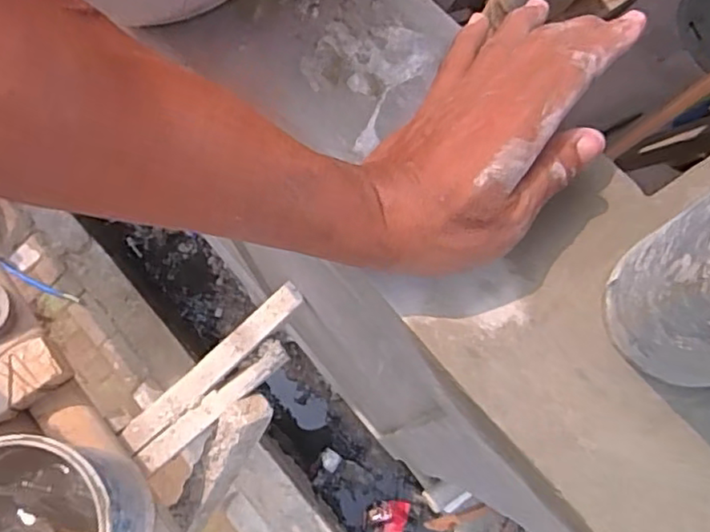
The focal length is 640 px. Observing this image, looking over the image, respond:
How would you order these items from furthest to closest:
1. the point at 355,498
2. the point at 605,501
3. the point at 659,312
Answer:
the point at 355,498 → the point at 605,501 → the point at 659,312

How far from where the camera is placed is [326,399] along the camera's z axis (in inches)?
92.95

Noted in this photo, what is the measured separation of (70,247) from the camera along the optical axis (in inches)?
88.41

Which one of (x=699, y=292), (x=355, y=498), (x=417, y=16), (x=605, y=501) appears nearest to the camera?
(x=699, y=292)

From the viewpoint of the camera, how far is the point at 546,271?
0.313 metres

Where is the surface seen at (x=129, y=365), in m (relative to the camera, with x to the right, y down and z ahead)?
(-0.761, 0.336, 2.148)

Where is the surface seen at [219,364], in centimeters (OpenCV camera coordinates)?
(-18.2, 13.2, 85.5)

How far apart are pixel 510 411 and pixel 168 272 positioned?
2356 mm

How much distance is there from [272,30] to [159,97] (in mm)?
160

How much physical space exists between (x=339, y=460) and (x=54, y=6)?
7.477ft

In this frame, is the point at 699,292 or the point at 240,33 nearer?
the point at 699,292

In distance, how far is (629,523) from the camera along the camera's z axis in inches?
11.11

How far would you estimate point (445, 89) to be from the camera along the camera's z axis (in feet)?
1.014

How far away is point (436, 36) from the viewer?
13.78 inches

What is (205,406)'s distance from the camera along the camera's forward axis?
0.849m

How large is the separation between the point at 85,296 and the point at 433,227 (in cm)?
214.9

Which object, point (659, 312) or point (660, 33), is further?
point (660, 33)

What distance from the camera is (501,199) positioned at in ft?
0.873

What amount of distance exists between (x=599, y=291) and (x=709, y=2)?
84.53 inches

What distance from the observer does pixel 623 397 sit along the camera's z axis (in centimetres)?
29.7

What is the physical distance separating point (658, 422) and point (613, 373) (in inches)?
1.12

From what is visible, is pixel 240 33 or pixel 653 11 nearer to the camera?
pixel 240 33

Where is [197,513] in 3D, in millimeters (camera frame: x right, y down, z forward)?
(-232, 364, 938)
